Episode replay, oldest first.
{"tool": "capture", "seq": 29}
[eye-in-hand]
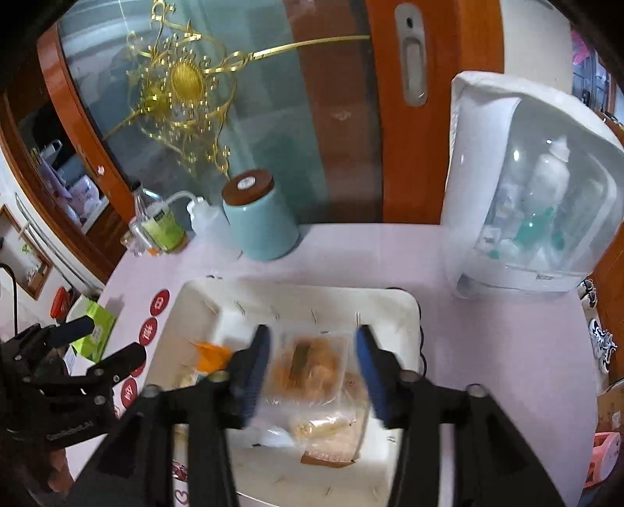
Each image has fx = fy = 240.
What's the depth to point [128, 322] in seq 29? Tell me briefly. Estimated at 15.7 inches.
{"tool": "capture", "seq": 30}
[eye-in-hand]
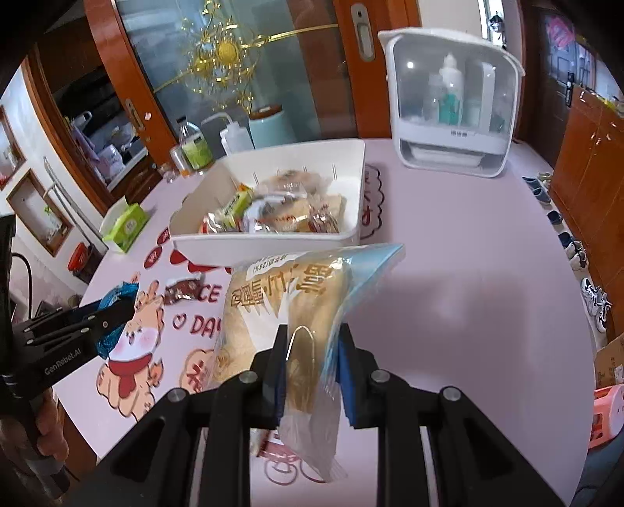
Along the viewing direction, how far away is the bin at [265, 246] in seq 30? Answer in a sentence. It's roughly 11.6 inches from the lens.
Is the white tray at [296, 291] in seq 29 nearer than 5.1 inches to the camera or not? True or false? false
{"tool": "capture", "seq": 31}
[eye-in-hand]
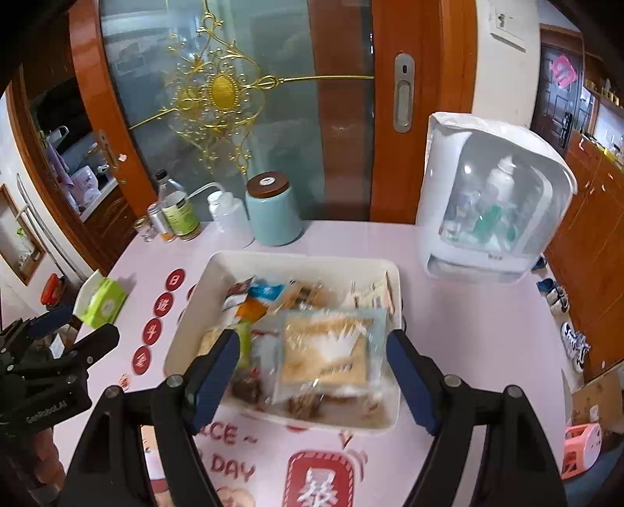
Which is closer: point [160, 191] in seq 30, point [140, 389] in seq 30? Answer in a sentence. I'd say point [140, 389] in seq 30.
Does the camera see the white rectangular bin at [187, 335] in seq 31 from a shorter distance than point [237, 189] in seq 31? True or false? true
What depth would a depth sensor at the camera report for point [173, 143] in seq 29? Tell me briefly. Roughly 15.1 inches.
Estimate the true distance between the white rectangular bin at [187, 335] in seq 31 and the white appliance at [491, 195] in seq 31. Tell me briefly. roughly 20.5 inches
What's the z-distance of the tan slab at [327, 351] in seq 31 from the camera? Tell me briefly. 10.6 inches, roughly.
